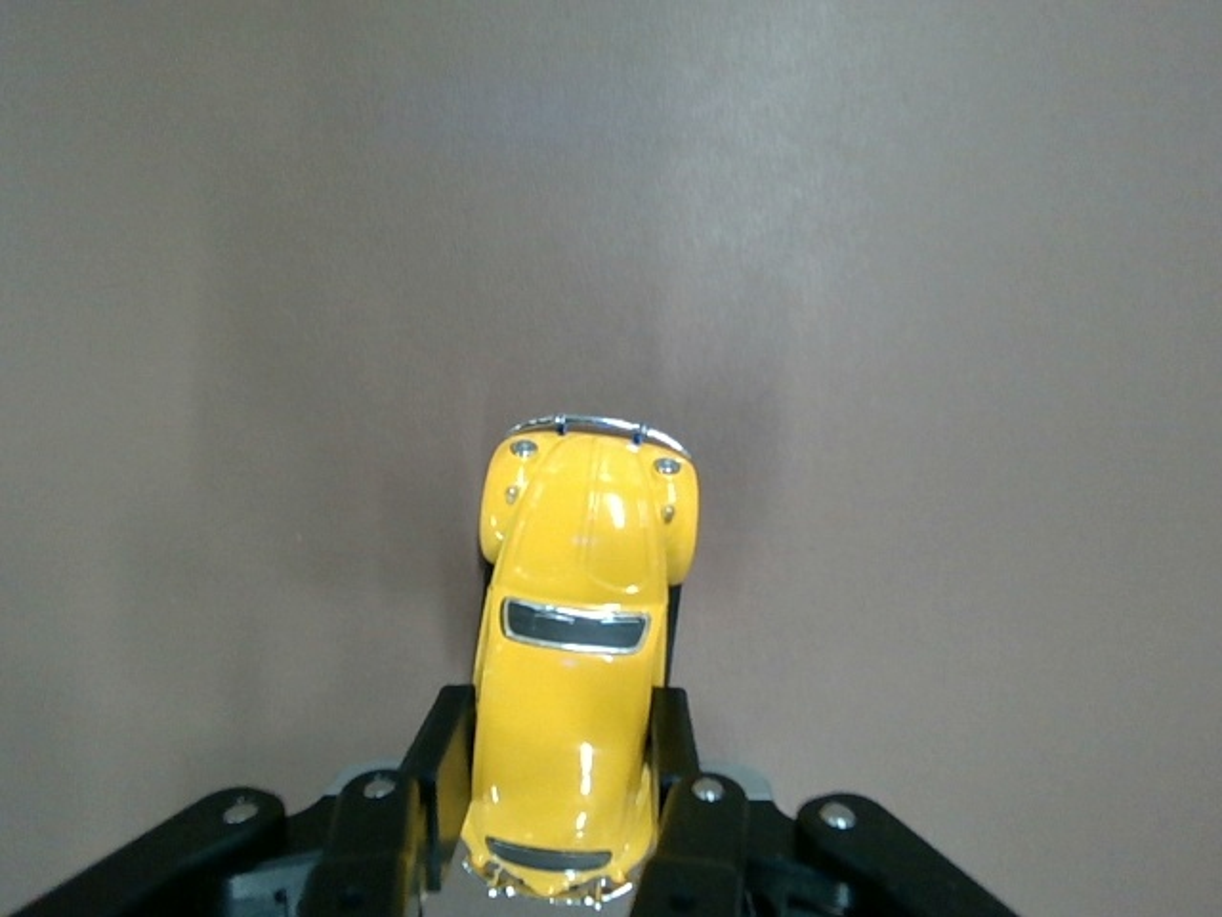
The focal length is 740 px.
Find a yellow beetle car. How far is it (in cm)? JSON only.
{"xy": [592, 497], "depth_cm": 15.0}
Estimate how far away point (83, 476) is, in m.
0.17
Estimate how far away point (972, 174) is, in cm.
17.3
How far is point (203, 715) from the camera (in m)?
0.17
